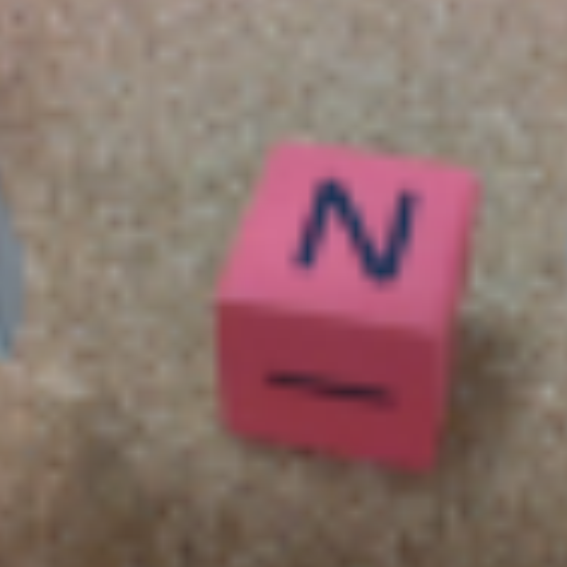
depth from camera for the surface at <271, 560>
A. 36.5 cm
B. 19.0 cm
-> B. 19.0 cm
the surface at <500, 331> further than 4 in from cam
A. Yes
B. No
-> A. Yes
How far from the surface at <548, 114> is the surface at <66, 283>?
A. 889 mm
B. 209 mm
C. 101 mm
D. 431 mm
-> C. 101 mm
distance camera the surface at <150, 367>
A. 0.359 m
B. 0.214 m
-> B. 0.214 m
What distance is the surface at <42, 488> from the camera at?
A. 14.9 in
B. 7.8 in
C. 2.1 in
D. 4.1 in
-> B. 7.8 in
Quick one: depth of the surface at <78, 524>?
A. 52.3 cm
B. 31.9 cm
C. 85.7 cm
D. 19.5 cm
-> D. 19.5 cm
